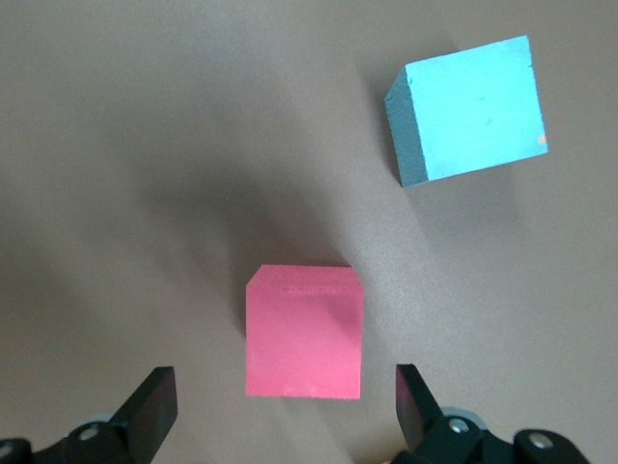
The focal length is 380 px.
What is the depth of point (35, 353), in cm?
25.1
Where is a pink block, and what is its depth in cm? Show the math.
Position in the image: (303, 308)
Opposite edges: (246, 330), (361, 333)
Size in pixels = √((361 - 246)² + (333 - 330)²) = 115 px
Physical size ≈ 5.8 cm
Depth = focal length × physical size / size in pixels = 380 × 5.8 / 115 = 19.2 cm
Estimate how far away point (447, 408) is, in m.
0.25
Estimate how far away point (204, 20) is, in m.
0.23
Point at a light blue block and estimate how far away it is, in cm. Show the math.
Position in the image: (464, 108)
Opposite edges: (390, 128), (537, 94)
Size in pixels = √((537 - 390)² + (128 - 94)²) = 151 px
Physical size ≈ 7.8 cm
Depth = focal length × physical size / size in pixels = 380 × 7.8 / 151 = 19.6 cm
